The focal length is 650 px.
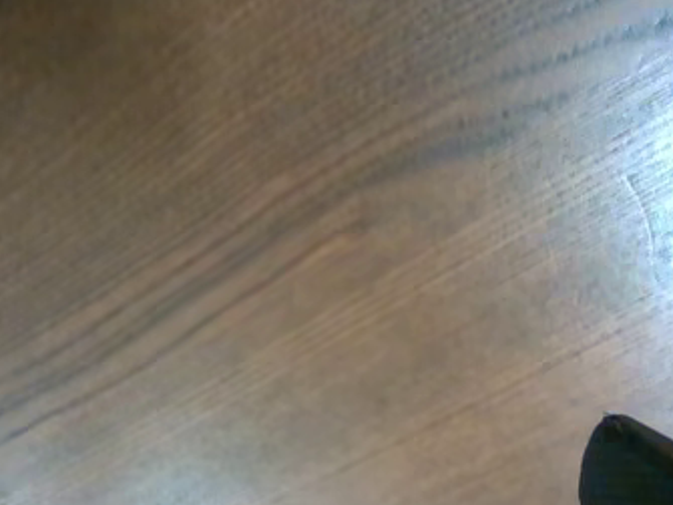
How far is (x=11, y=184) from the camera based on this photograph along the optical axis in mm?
188

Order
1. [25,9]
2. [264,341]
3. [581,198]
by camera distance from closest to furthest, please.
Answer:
[25,9], [581,198], [264,341]

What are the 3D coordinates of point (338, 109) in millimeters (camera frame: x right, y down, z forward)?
(0, -39, 178)

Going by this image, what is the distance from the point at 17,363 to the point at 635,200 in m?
0.202

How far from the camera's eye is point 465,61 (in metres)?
0.173

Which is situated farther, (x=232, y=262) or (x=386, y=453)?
(x=386, y=453)

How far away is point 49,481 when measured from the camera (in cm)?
23.9

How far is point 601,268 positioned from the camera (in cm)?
19.9

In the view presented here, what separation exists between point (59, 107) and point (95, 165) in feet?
0.064

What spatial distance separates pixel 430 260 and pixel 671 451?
11.7 cm

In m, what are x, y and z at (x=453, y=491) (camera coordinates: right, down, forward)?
(0.040, 0.083, 0.237)

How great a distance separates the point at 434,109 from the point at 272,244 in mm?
62

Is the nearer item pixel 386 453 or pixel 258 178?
pixel 258 178

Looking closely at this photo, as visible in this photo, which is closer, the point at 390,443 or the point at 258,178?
the point at 258,178

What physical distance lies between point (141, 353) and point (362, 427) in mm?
78

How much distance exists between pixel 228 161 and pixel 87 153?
0.137 ft

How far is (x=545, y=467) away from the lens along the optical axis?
23.2cm

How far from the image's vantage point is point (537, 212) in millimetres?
192

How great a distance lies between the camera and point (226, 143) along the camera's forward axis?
183 millimetres

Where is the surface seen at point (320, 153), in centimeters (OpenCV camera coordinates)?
(-0.5, -2.8, 18.4)

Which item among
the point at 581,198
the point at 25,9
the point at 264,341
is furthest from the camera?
the point at 264,341

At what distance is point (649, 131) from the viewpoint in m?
0.181

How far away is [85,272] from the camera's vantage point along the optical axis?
0.201 metres
